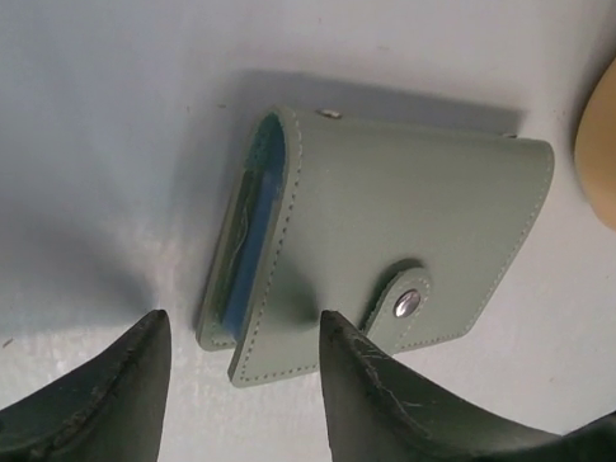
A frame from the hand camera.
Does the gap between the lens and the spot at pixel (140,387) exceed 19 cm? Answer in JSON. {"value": false}
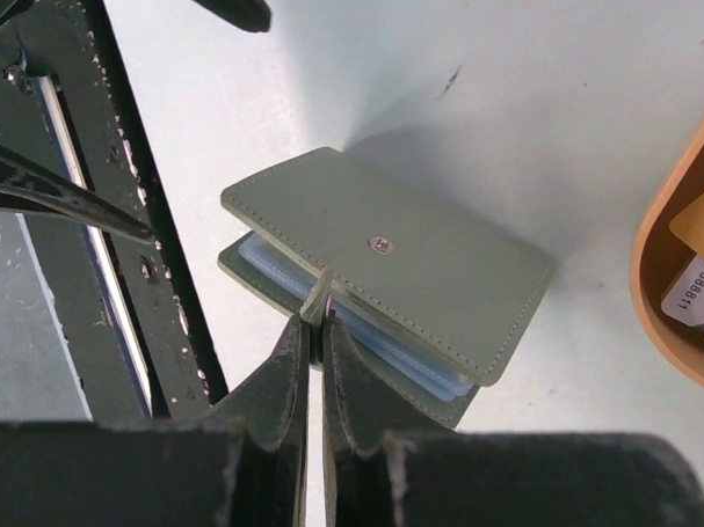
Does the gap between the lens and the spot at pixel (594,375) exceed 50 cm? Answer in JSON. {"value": false}
